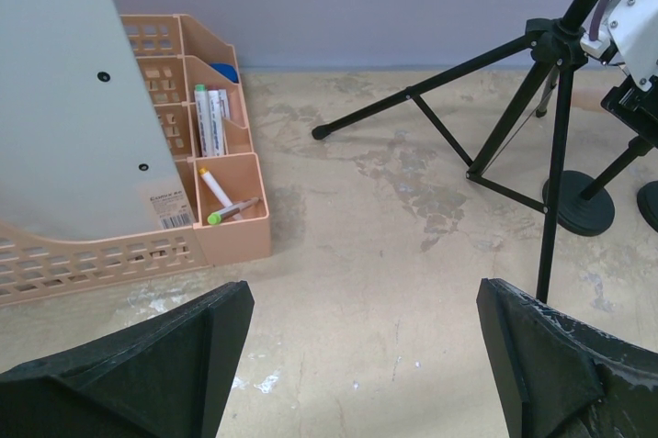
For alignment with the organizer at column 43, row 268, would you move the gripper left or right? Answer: From what I can see, left.
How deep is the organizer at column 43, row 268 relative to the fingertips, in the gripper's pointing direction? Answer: 4.8 inches in the pointing direction.
